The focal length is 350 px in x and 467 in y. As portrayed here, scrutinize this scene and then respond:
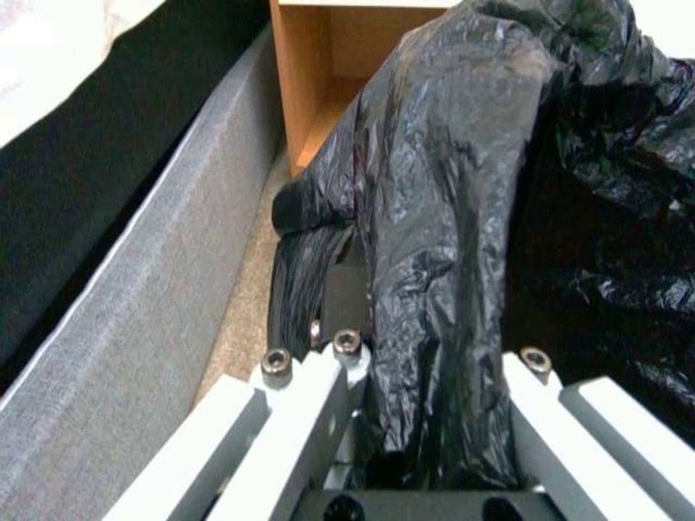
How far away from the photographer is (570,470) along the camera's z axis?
0.210ft

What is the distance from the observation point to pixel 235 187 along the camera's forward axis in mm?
562

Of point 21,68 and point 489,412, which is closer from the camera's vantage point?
point 489,412

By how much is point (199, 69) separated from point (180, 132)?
82mm

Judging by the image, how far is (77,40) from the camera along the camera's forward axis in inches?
9.89

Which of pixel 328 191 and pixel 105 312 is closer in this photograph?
pixel 328 191

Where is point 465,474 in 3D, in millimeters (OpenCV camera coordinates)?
(27, 37, 80)

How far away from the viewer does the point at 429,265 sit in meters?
0.095

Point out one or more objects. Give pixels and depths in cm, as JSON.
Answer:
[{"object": "black bag", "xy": [442, 238], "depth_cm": 9.6}]

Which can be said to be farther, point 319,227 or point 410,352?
point 319,227

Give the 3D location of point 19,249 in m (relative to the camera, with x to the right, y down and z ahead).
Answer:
(-0.257, -0.006, 0.277)

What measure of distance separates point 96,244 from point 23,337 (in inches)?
3.71

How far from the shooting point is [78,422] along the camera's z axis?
29.3cm

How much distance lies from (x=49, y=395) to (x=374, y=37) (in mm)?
740

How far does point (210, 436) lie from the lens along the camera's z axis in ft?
0.242

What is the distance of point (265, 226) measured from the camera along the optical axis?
0.648 metres

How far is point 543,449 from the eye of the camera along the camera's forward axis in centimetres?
7.1

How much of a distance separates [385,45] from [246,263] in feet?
1.597
